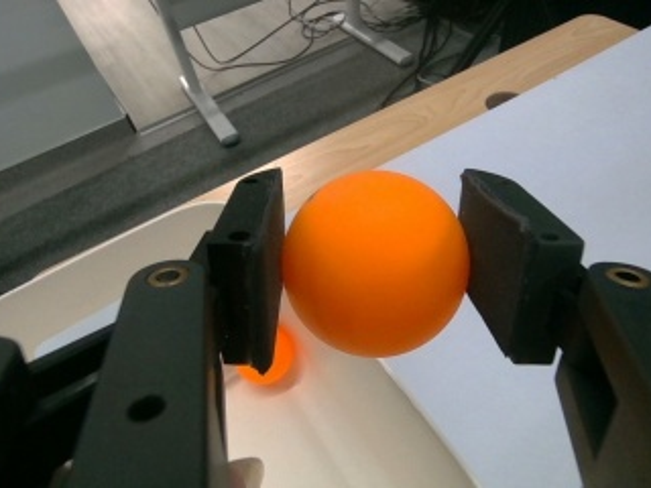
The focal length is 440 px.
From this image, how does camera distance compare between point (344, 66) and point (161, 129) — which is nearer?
point (161, 129)

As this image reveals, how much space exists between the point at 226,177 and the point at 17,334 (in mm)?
1342

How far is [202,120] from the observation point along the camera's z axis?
1.762m

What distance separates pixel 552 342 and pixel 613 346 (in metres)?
0.023

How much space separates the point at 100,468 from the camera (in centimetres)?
4.6

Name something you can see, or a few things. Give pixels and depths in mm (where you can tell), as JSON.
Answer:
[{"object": "orange ball", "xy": [377, 263], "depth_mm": 96}, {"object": "small orange glow", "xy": [269, 364]}]

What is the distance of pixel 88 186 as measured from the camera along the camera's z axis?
1583mm

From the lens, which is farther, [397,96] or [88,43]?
[88,43]

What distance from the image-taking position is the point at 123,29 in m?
2.404

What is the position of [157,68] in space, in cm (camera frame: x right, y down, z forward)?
(-77.7, -81.9, 207.7)

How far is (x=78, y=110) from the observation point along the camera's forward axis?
1635 mm

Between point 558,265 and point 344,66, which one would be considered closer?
point 558,265

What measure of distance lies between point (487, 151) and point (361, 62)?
1625 mm

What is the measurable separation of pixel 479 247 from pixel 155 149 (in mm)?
1746

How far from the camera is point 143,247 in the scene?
232 millimetres

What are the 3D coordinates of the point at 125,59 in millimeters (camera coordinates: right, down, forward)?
(-969, -894, 2171)

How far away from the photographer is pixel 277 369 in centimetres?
30.0

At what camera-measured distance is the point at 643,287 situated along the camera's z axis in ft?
0.235
